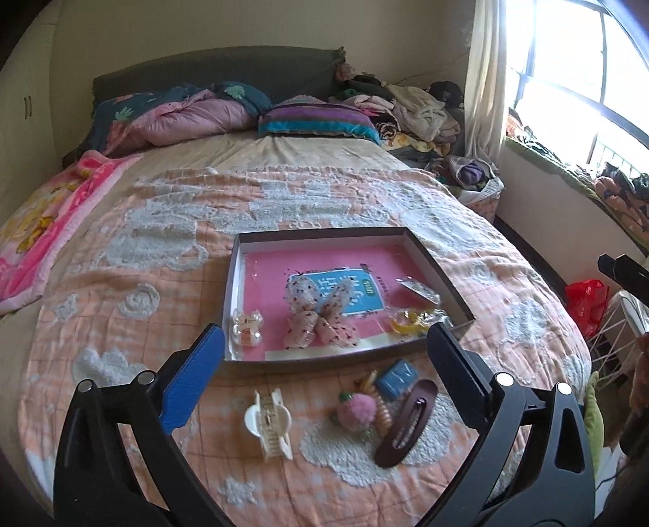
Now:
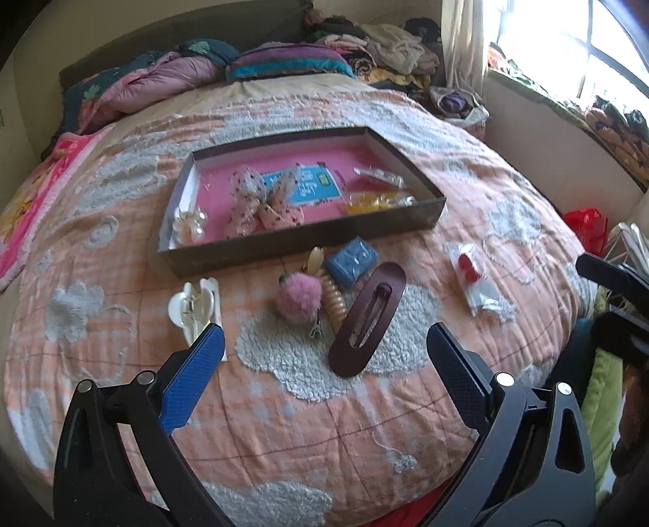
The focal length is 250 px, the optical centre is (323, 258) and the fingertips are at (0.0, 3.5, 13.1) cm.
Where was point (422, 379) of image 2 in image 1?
[441, 467]
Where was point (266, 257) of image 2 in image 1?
[322, 369]
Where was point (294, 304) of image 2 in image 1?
[355, 419]
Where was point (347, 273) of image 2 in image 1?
[394, 391]
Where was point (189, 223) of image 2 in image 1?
[248, 328]
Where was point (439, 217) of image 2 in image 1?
[466, 332]
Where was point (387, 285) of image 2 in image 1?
[423, 399]
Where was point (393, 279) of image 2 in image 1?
[428, 393]
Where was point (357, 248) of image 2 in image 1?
[402, 369]
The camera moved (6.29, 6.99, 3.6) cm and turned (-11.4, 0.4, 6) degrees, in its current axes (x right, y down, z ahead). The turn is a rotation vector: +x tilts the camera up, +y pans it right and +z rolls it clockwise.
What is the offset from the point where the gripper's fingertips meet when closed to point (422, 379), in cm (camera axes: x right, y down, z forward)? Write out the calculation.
Same point in image 1: (441, 467)
Lens distortion: too large to triangulate
Depth ≈ 17.3 cm
Right of the camera ≈ 7.9 cm
Down from the camera ≈ 9.8 cm
From the fingertips = (right, down, depth) − fingertips = (7.9, 9.8, 17.3) − (0.0, 3.5, 13.1) = (7.9, 6.3, 4.2) cm
Between the fingers? no
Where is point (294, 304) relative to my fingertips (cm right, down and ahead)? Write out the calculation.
Same point in image 1: (355, 419)
Lens distortion: too large to triangulate
Depth ≈ 18.5 cm
Right of the camera = (x − centre x) × depth / focal length = (294 − 323) × 18.5 / 250 = -2.1 cm
Down from the camera = (y − centre y) × depth / focal length = (304 − 258) × 18.5 / 250 = 3.4 cm
From the fingertips = (right, down, depth) − fingertips = (-2.1, 3.4, 18.5) − (0.0, 3.5, 13.1) = (-2.1, -0.1, 5.4) cm
Between the fingers? no
